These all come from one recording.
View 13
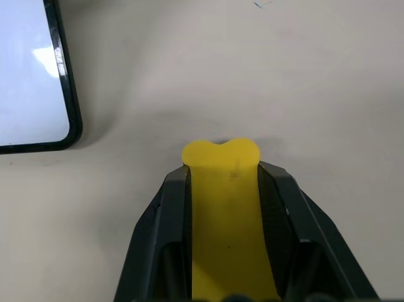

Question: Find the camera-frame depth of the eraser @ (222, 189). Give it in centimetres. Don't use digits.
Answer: Nine centimetres.

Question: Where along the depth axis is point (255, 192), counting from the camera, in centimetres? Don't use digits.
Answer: Nine centimetres.

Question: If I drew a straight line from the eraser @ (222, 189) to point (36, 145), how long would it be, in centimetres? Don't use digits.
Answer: Seven centimetres.

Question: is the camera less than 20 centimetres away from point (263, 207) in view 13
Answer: Yes.

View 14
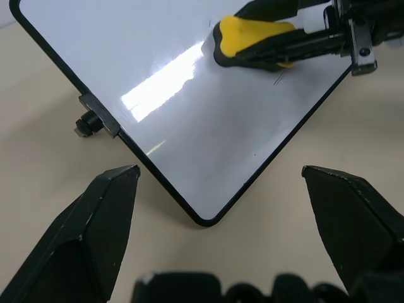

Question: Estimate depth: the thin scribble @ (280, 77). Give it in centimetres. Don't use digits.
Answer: Twenty-one centimetres.

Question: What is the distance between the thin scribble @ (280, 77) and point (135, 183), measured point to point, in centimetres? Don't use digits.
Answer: Sixteen centimetres.

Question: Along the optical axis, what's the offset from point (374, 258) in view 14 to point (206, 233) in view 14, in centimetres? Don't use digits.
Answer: Ten centimetres.

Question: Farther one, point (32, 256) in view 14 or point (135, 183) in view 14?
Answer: Point (135, 183) in view 14.

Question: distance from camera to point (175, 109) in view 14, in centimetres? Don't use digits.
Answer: Sixteen centimetres.

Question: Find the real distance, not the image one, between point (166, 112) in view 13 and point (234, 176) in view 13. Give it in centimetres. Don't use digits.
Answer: Four centimetres.

